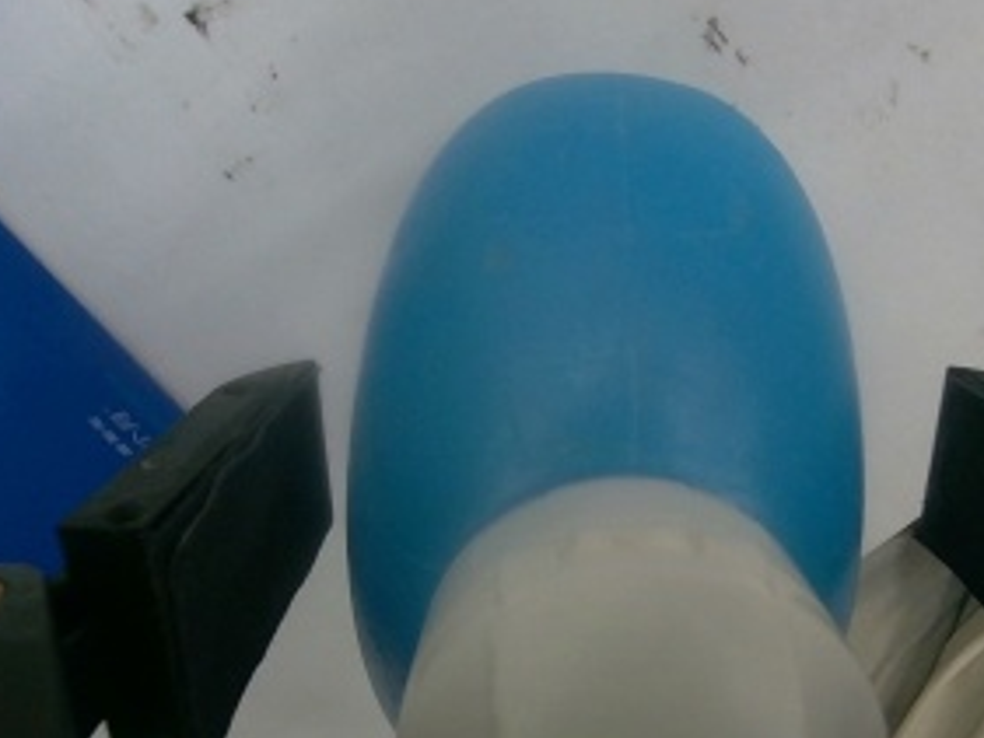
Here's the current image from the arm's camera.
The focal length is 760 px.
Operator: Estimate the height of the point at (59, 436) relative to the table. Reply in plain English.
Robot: The point at (59, 436) is 1.9 inches above the table.
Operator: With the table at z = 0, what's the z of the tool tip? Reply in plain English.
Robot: The fingertips are 4.7 inches off the table.
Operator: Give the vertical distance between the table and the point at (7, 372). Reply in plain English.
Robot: Measured up from the table, the point at (7, 372) is at 1.8 inches.
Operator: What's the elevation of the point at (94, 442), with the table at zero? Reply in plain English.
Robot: Relative to the table, the height of the point at (94, 442) is 1.6 inches.
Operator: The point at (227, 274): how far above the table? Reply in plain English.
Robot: Measured up from the table, the point at (227, 274) is at 0.0 inches.
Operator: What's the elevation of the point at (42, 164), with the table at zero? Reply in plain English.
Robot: Relative to the table, the height of the point at (42, 164) is 0.0 inches.
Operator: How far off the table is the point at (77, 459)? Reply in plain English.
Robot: Relative to the table, the height of the point at (77, 459) is 1.9 inches.
